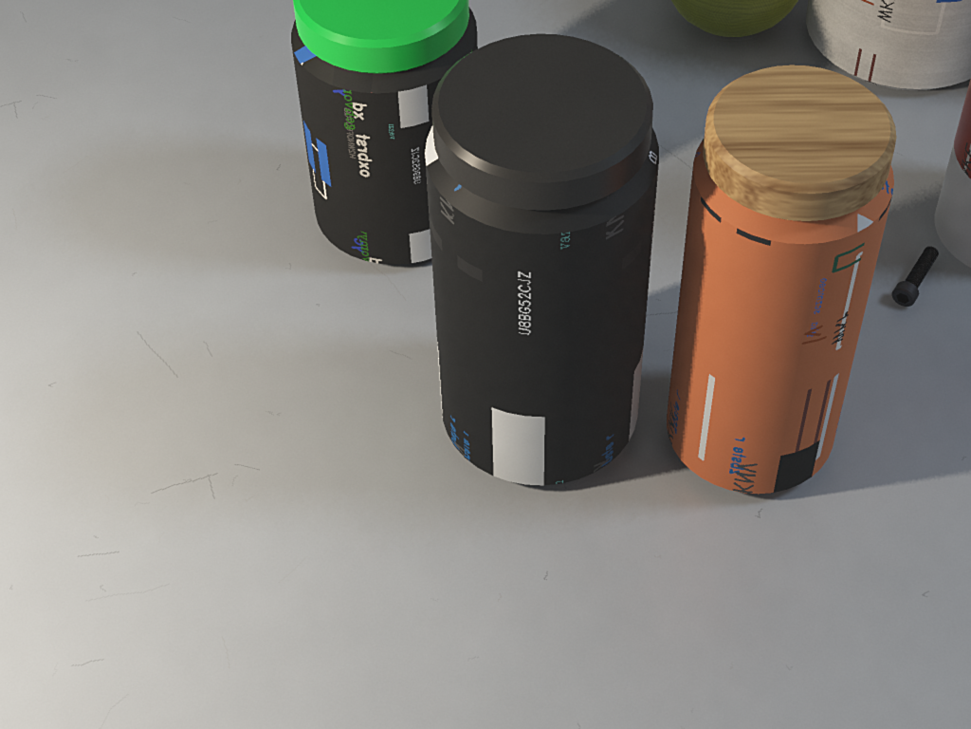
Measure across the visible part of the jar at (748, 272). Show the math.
Physical span ≈ 5.8 cm
Edges: (684, 257), (867, 300)
Span in the image = √((867 - 684)² + (300 - 257)²) = 188 px
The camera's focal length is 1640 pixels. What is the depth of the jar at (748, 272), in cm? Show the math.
Depth = focal length · physical span / span in the image = 1640 · 5.8 / 188 = 50.6 cm
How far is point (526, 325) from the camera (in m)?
0.51
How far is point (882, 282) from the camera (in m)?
0.64
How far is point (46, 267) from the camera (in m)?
0.66
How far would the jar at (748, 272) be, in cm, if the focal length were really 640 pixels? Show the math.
Depth = focal length · physical span / span in the image = 640 · 5.8 / 188 = 19.7 cm
